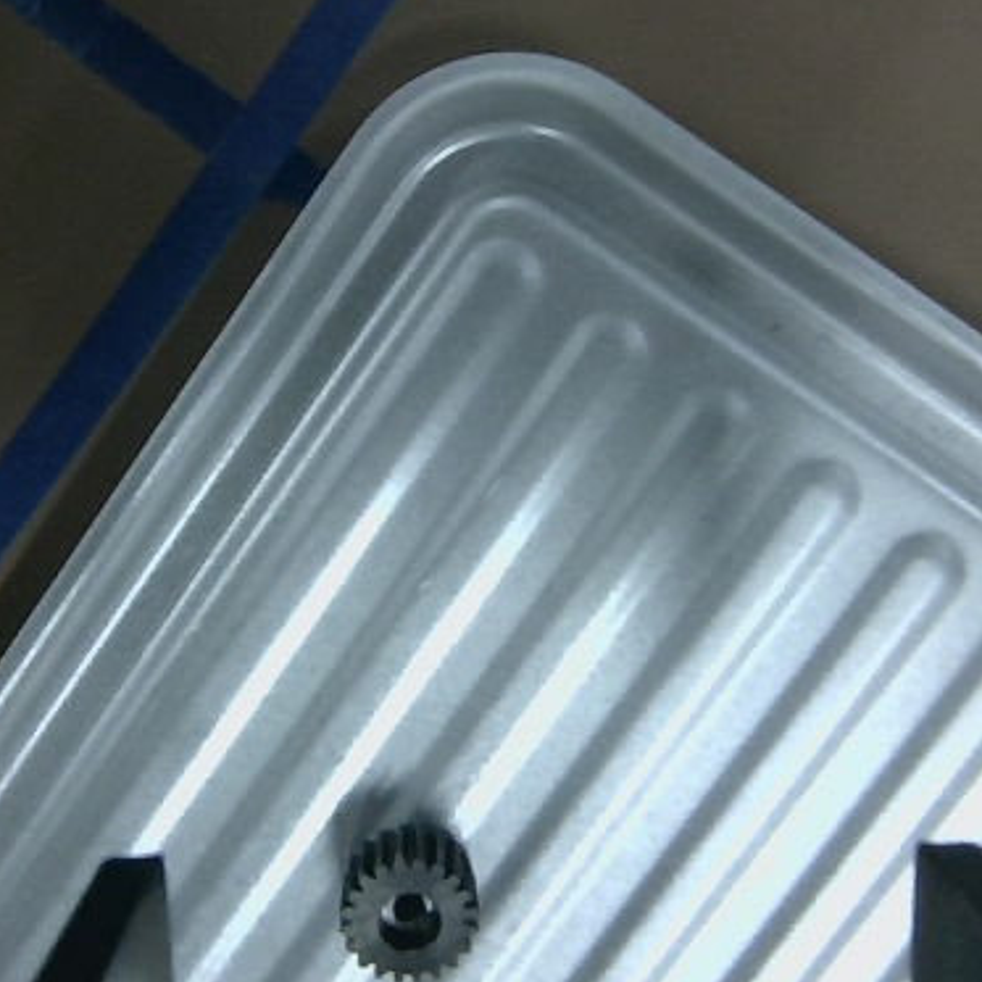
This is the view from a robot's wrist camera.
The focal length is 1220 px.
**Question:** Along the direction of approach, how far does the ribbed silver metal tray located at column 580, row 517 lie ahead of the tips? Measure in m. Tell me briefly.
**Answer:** Approx. 0.035 m.

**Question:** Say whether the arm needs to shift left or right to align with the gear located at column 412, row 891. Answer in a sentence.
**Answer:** That's left.

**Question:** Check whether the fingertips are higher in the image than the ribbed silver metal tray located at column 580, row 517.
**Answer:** No.

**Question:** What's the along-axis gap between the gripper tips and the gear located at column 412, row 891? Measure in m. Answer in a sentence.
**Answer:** I'd say 0.023 m.

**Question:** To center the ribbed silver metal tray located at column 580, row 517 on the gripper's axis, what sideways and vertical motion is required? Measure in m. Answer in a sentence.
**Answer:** Shift 0.010 m to the right and 0.042 m up.

